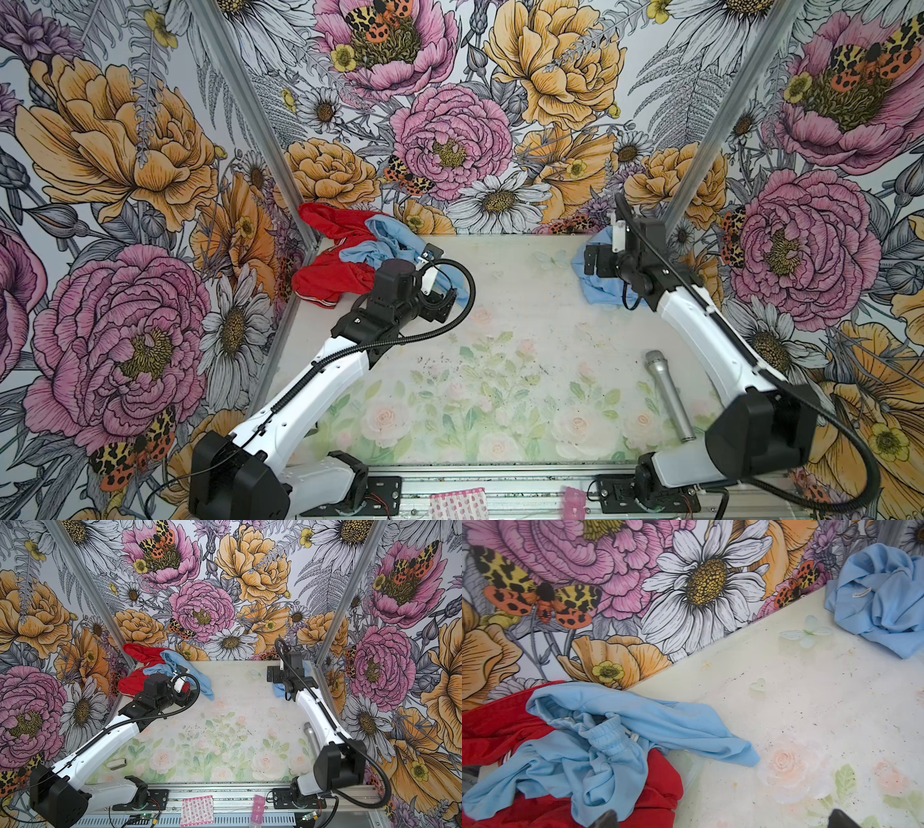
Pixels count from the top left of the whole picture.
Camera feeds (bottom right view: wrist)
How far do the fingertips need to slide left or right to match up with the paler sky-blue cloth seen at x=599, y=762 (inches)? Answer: 5.8 inches left
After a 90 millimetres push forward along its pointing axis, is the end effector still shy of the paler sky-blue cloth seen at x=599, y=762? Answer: yep
